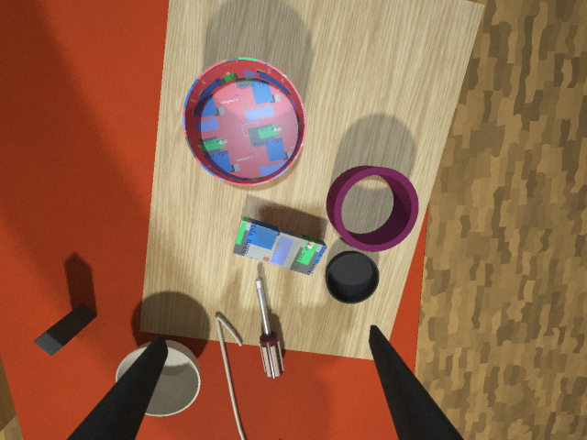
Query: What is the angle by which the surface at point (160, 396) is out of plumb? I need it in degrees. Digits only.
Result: 33
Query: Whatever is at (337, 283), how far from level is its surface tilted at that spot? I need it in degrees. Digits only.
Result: 1
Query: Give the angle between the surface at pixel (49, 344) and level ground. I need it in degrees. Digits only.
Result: 0
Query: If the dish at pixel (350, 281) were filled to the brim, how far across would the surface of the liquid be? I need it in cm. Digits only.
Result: 6.2
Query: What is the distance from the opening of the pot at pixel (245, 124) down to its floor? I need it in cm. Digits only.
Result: 5.3
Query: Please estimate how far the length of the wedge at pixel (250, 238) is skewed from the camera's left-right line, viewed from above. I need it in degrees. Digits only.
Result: 19
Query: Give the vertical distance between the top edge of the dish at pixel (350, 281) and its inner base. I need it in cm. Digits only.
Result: 1.5
